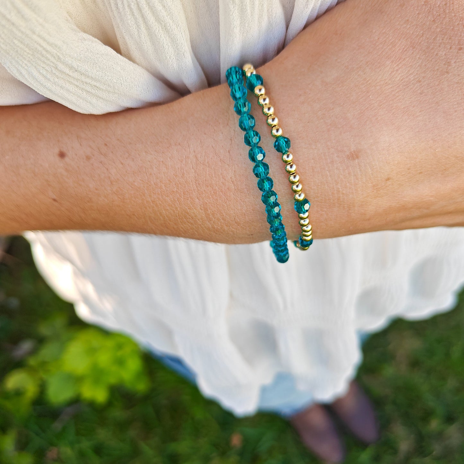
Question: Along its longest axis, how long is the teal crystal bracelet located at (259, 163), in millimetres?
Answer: I'd guess 62 mm.

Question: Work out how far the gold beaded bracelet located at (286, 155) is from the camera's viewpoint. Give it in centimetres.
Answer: It's about 18.7 cm away.

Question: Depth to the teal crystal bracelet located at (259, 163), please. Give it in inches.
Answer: It's about 7.4 in away.

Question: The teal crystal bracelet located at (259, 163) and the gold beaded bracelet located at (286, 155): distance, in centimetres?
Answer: It's about 0.9 cm.

